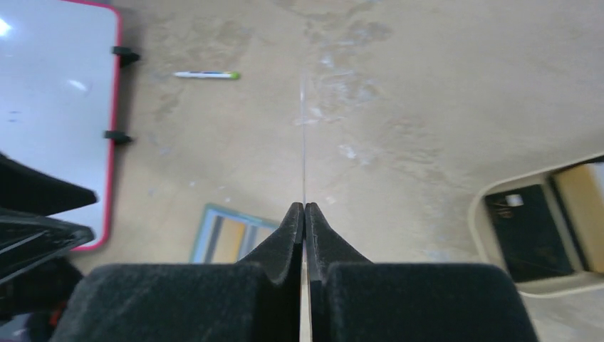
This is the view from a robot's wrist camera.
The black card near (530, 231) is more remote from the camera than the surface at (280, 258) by 20.9 cm.
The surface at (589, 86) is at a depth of 30.0 cm.
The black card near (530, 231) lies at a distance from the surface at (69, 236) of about 41.5 cm.
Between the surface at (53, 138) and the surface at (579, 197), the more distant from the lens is the surface at (53, 138).
